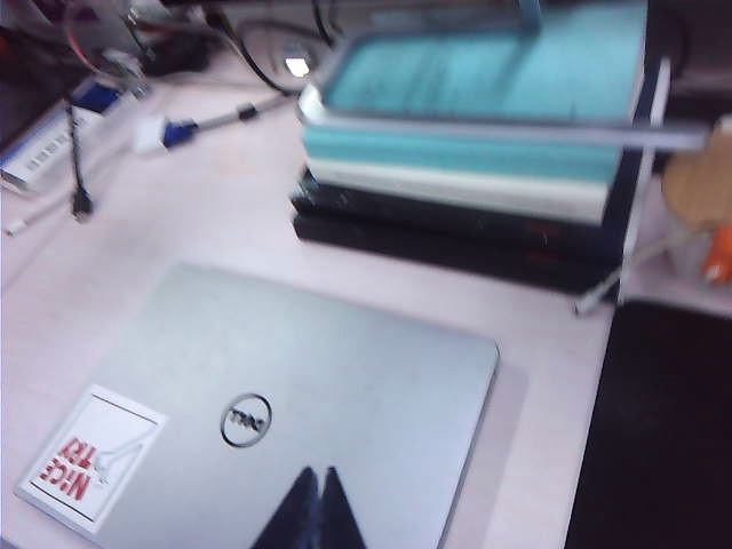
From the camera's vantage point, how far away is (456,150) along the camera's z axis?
0.397 meters

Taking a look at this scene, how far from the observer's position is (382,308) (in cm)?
44.3

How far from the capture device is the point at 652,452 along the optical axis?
32.9 cm

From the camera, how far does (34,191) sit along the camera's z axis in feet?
2.196

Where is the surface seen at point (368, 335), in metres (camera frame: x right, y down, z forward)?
(-0.003, 0.050, 0.412)

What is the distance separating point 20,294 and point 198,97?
13.24 inches

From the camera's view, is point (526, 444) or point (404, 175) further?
point (404, 175)

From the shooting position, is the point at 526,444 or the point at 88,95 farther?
the point at 88,95

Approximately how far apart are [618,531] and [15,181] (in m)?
0.757

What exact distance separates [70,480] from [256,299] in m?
0.198

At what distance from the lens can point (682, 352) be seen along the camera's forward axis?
1.178 feet

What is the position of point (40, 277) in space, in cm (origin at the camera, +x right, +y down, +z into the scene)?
(-36.7, 0.5, 57.8)

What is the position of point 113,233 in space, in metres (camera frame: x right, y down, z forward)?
(-0.293, -0.044, 0.591)

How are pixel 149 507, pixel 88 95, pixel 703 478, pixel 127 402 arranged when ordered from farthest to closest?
pixel 88 95 → pixel 127 402 → pixel 149 507 → pixel 703 478

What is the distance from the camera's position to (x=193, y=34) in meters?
0.743

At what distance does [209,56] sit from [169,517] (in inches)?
25.39

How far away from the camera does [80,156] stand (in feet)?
2.303

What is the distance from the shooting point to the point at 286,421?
0.386m

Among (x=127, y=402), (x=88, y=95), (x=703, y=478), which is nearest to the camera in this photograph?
(x=703, y=478)

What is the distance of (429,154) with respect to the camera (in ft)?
1.345

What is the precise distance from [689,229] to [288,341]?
29.8 centimetres

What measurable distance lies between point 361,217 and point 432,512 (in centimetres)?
24.6

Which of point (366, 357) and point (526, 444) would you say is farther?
point (366, 357)
